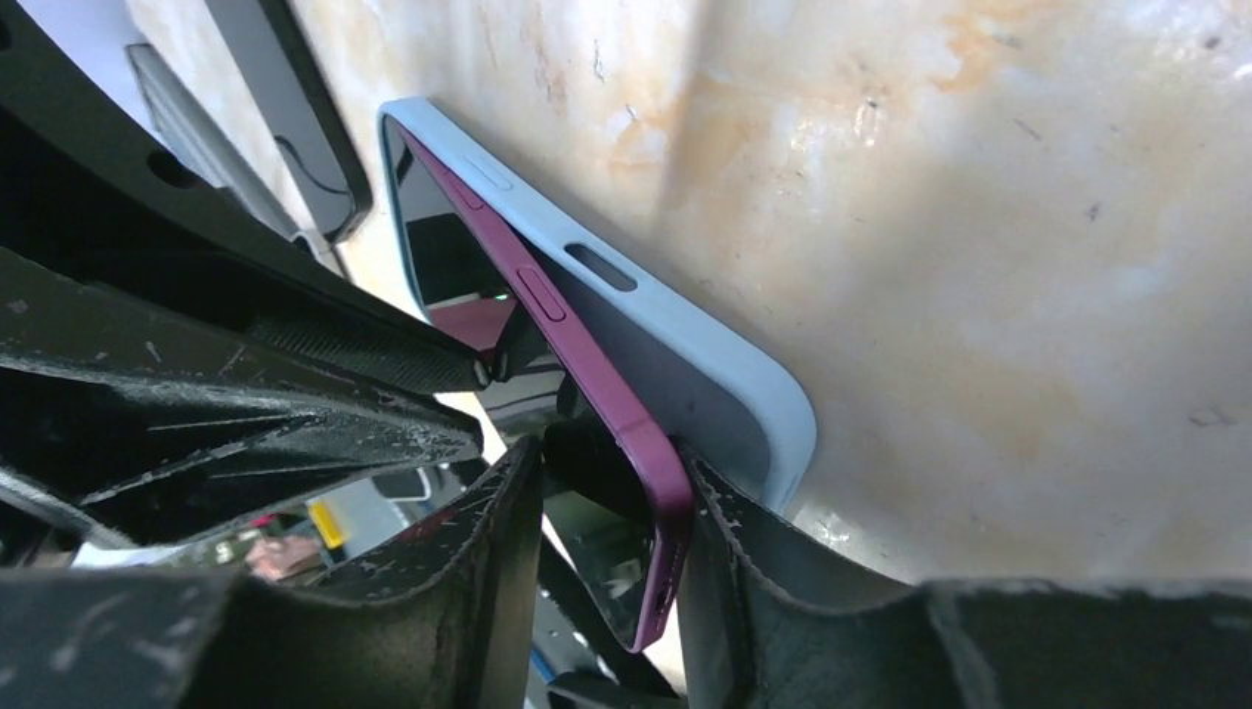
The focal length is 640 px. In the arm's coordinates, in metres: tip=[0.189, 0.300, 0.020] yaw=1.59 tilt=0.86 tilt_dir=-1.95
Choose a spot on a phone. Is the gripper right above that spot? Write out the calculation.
Phone: at (523, 343)
Where the gripper would land: (609, 446)
Gap right in the image ≈ -0.023 m
Gap up in the image ≈ 0.020 m
Image right, in the arm's axes = (cos(yaw), sin(yaw)) = (cos(1.59), sin(1.59)) = (-0.019, 1.000)
Image up, in the arm's axes = (-sin(yaw), cos(yaw)) = (-1.000, -0.019)
Move = gap right × image right + gap up × image up = -0.023 × (-0.019, 1.000) + 0.020 × (-1.000, -0.019) = (-0.020, -0.023) m
New position = tip + move = (0.189, 0.300) + (-0.020, -0.023) = (0.169, 0.277) m
Distance to move = √((-0.020)² + (-0.023)²) = 0.030 m
Lined up (within 0.02 m)? 0.030 ≥ 0.02, so no
